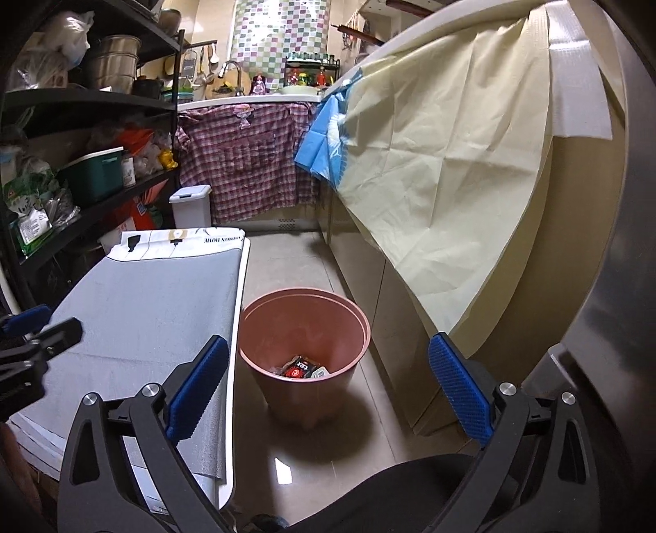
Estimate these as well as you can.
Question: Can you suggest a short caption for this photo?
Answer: Gripper above a pink bin in a cluttered kitchen

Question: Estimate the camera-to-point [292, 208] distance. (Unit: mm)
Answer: 1447

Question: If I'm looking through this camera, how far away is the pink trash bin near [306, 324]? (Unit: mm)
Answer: 579

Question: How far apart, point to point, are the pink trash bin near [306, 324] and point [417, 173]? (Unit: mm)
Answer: 411

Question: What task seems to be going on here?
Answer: Possibly putting rubbish in a bin

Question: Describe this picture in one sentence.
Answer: A gripper's jaws with blue pads reach into a narrow kitchen, where a pink bin stands on the tiled floor between a grey-topped surface and a counter draped with a cream sheet, with black shelves and a checked cloth behind.

